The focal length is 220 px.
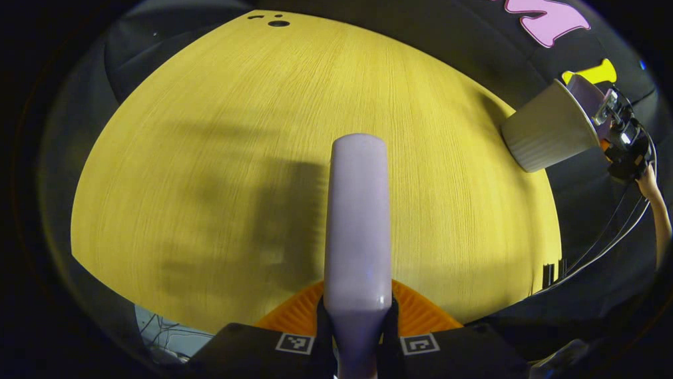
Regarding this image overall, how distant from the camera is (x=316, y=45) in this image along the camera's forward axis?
30.0 cm

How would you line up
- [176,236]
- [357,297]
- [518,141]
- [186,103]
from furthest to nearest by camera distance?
[518,141]
[186,103]
[176,236]
[357,297]

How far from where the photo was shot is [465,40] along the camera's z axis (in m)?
0.341

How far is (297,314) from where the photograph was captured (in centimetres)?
9.2

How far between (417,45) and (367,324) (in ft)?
2.146

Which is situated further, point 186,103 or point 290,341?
point 186,103

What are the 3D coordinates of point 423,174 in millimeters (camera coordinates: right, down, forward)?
(110, -21, 255)

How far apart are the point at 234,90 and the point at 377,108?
0.639 ft

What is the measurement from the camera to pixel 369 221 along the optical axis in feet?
0.367

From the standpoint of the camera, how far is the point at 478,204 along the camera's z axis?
0.274m

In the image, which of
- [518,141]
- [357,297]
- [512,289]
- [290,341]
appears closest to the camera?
[290,341]

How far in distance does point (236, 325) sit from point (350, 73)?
35.9cm

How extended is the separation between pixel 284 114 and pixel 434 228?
0.758 feet

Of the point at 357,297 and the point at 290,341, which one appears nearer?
the point at 290,341

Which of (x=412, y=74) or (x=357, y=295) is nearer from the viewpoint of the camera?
(x=357, y=295)

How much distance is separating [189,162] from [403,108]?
0.974 ft

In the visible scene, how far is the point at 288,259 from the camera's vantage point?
0.560ft

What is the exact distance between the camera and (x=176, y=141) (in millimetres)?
171

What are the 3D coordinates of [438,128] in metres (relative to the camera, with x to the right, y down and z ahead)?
(0.165, -0.113, 0.306)

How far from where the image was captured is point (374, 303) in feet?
0.307

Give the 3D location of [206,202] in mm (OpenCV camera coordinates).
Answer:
(-116, 13, 165)

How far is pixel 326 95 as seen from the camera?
0.839 feet

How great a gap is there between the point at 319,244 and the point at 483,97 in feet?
2.073
